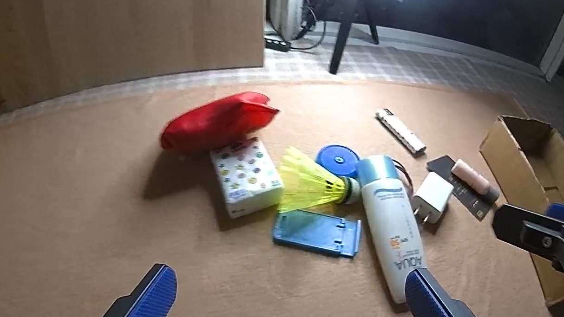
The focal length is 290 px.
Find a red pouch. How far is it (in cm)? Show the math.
Position in the image: (210, 126)
Opposite edges: (210, 102), (226, 145)
Span in the image = sqrt((226 - 210)^2 + (145 - 102)^2) = 46 px
Physical span ≈ 4.5 cm
Distance = focal length * physical span / span in the image = 290 * 4.5 / 46 = 28.4 cm
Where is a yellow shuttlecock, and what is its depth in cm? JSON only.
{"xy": [311, 184], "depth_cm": 24.5}
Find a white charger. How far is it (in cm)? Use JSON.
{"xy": [429, 199], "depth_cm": 26.9}
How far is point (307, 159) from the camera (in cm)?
25.4
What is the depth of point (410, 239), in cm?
23.8
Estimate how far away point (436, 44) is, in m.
0.574
